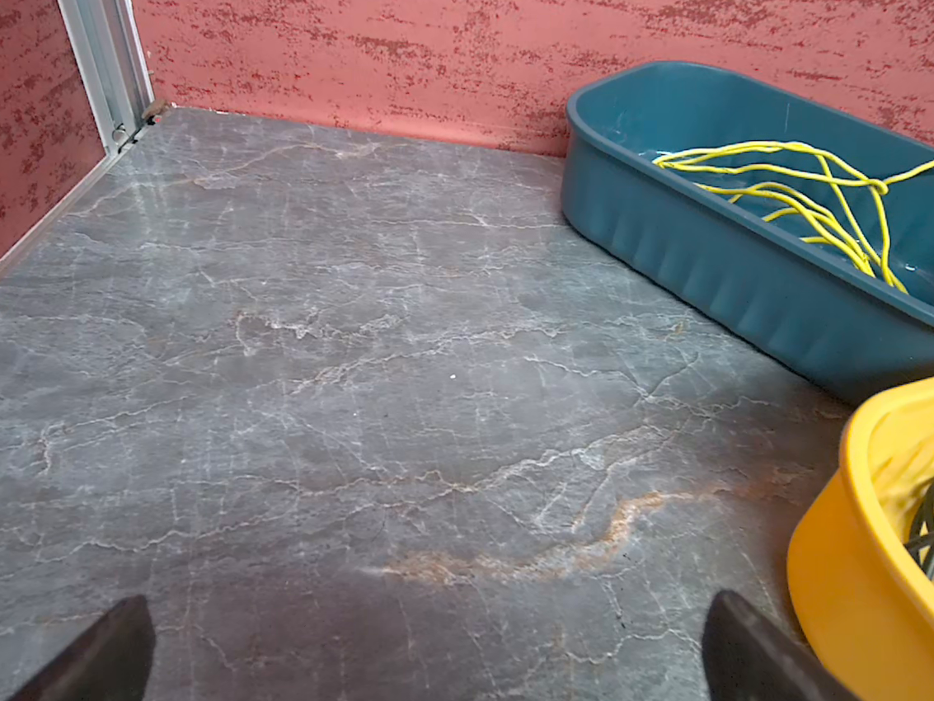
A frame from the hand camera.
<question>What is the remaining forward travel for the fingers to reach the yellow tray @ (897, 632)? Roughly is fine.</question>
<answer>The yellow tray @ (897, 632): 3 cm.</answer>
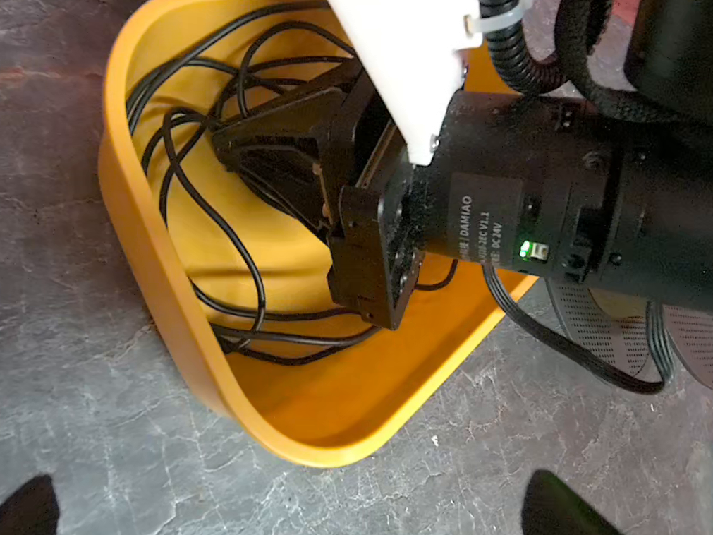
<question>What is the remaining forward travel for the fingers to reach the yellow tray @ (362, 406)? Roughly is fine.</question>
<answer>The yellow tray @ (362, 406): 8 cm.</answer>
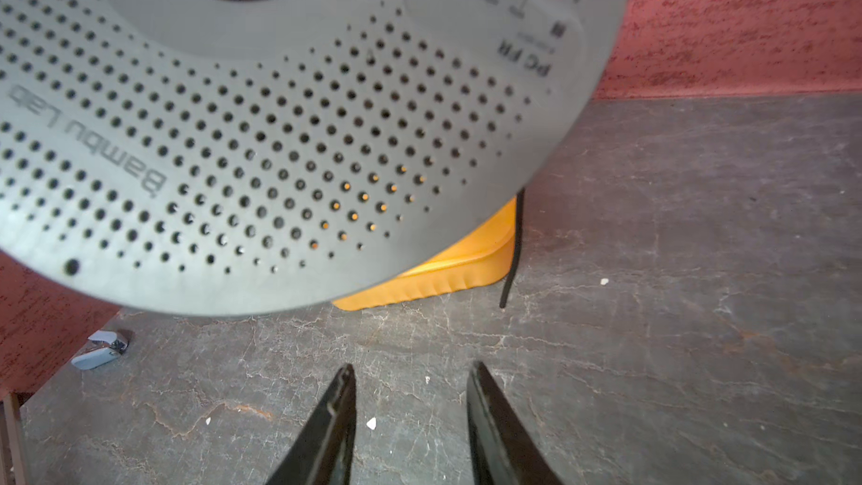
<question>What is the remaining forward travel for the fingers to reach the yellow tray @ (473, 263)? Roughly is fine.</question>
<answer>The yellow tray @ (473, 263): 17 cm.</answer>
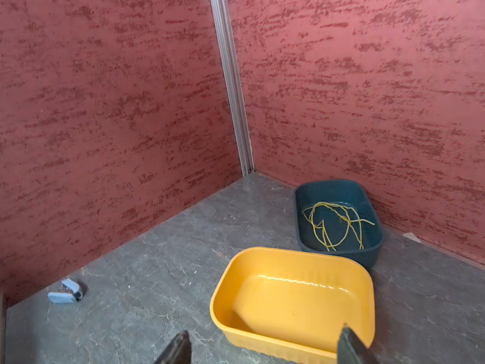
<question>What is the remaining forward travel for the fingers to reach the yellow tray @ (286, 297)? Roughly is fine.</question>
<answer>The yellow tray @ (286, 297): 28 cm.</answer>
